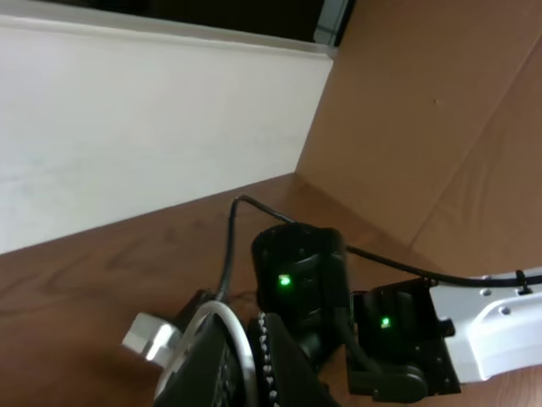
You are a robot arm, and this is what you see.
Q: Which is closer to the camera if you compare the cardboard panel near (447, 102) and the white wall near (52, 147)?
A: the white wall
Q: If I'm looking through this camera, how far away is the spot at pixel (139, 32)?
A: 549 mm
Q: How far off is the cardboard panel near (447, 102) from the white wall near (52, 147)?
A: 825 mm
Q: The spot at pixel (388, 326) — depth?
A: 290 mm
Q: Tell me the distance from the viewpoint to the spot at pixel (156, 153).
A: 710 mm
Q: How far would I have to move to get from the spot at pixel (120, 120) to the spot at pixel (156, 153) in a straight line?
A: 114 mm
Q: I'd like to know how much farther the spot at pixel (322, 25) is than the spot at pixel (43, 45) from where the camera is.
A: 557 mm
